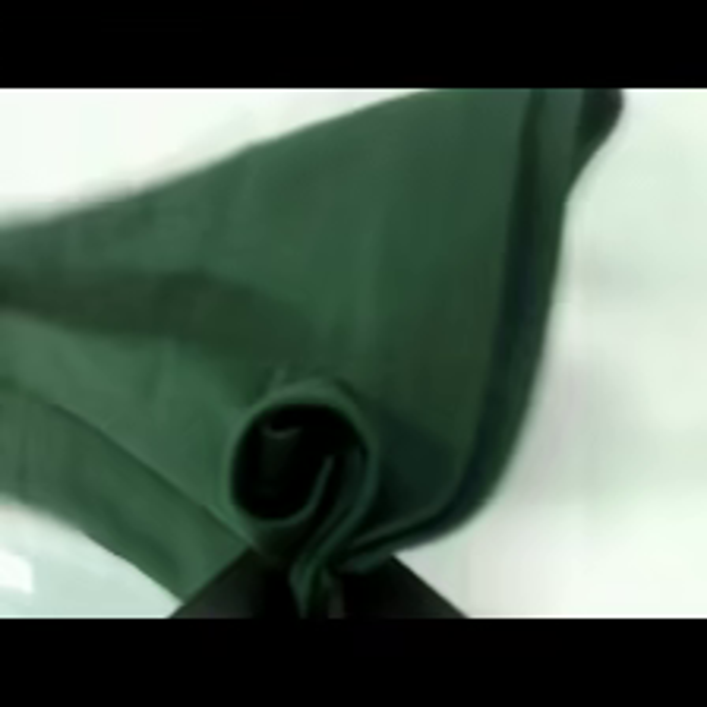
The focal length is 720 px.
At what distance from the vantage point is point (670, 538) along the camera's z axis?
207 mm

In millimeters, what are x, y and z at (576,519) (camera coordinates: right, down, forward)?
(83, 39, 223)

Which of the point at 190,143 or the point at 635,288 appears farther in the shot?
the point at 190,143

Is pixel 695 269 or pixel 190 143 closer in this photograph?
pixel 695 269

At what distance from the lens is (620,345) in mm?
199

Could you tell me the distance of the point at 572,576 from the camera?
0.229 metres

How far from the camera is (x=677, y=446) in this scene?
0.198m

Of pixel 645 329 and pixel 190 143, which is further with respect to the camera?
pixel 190 143

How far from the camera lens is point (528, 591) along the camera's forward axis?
24.0cm

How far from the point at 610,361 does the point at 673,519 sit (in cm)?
4.8

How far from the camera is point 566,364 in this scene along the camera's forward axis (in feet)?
0.690

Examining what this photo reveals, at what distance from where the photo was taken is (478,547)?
24.6cm

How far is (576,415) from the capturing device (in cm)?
21.4

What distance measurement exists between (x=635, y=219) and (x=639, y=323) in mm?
27

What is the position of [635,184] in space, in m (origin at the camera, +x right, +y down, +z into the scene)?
(0.086, -0.054, 0.190)

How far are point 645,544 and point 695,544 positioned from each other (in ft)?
0.044

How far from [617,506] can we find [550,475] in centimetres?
2.1

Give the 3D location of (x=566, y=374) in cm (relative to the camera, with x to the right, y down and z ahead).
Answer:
(7.6, -0.5, 21.1)

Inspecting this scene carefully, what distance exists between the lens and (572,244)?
199 millimetres
